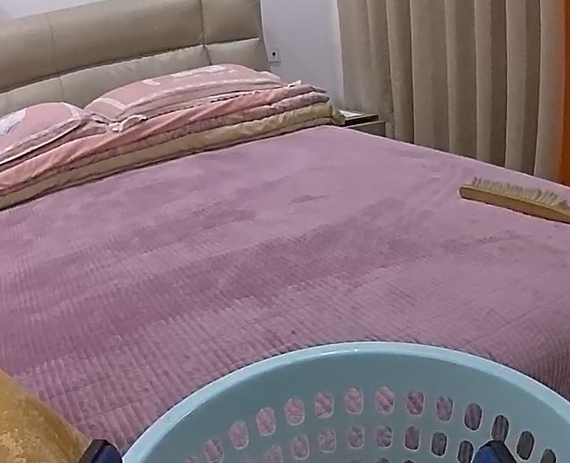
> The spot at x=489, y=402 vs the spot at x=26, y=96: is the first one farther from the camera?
no
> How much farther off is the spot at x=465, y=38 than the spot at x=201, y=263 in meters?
1.00 meters
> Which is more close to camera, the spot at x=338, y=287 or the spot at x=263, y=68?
the spot at x=338, y=287
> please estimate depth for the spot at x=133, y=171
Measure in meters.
1.60 meters
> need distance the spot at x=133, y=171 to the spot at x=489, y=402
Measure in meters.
1.45 meters
